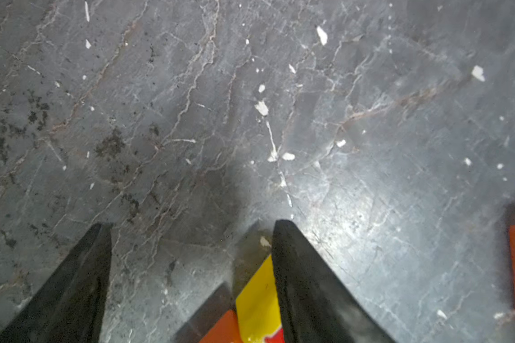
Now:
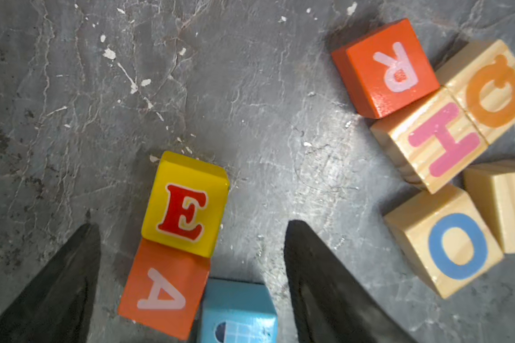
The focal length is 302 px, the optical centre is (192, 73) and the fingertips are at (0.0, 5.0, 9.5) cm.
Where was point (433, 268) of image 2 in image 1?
out of view
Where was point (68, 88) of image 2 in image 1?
[205, 123]
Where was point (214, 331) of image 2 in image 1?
out of view
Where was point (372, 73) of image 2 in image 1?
out of view
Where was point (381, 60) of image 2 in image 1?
out of view
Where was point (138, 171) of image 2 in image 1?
[244, 247]
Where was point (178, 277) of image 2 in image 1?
out of view
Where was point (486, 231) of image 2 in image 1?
out of view
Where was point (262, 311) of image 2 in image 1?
out of view
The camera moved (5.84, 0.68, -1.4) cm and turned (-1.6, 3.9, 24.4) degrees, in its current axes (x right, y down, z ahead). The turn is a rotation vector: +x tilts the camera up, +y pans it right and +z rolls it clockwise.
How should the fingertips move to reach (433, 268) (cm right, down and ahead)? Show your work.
Match in image 1: out of view, so can't triangulate
Depth ≈ 11.8 cm
Right of the camera ≈ 9.4 cm
Down from the camera ≈ 7.2 cm
From the fingertips = (right, down, depth) - fingertips = (9.4, 7.2, 11.8) - (0.0, 5.0, 9.5) = (9.4, 2.2, 2.3) cm
Between the fingers? no
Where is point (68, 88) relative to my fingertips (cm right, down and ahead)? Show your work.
Match in image 1: (205, 123)
Lens distortion: small
With the camera's turn undone = (205, 123) rotated by (1.6, -3.9, -24.4) degrees = (203, 109)
Shift in x = 203 - 68 = 135 px
Pixels from centre = 203 - 192 = 11 px
Depth = (focal length * move right - pixels from centre * move ahead) / shift = (302 * 5.84 - 11 * (-1.4)) / 135 = (1763.68 - (-15.4)) / 135 = 1779.08 / 135 = 13.2 cm
Right of the camera = (x - centre x) * depth / focal length = (68 - 192) * 13.2 / 302 = -5.4 cm
Down from the camera = (y - centre y) * depth / focal length = (88 - 73) * 13.2 / 302 = 0.7 cm
From the fingertips = (right, down, depth) - fingertips = (-5.4, 0.7, 13.2) - (0.0, 5.0, 9.5) = (-5.4, -4.3, 3.7) cm
Between the fingers? no
